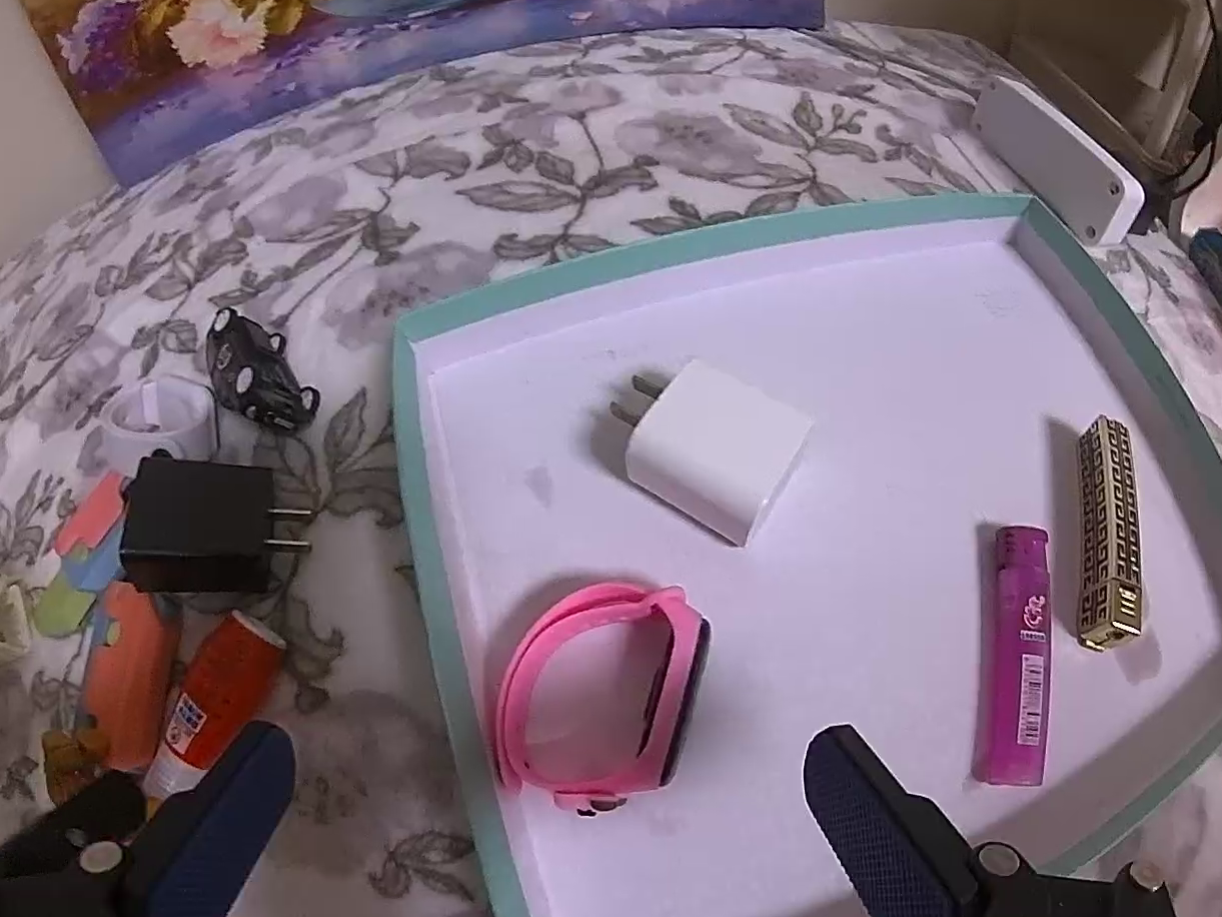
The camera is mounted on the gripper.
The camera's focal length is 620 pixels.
Which wording, farther from or closer to, turns 'the pink lighter located at (1019, 653) is ___ the lens than the white cup located at (158, 417)' into a correct statement?
=> Closer to.
For the part of the teal tray located at (423, 483) to be kept by the crop, which half of the frame should be trimmed off, left or right?
=> Right.
If a robot correctly reported which side of the toy car located at (258, 377) the white charger located at (719, 452) is on, what did it report, right or left?
=> Right.
Which half of the picture (left or right) would you mask so that the pink lighter located at (1019, 653) stays visible?
=> Left.
To shift a digital zoom from framing the toy car located at (258, 377) to framing the white charger located at (719, 452), which horizontal direction must the view pan in the image, right or left?
=> Right.
Sweeping a sheet leftward across the whole view, which ends up covered last: the white cup located at (158, 417) or the pink lighter located at (1019, 653)?
=> The white cup.
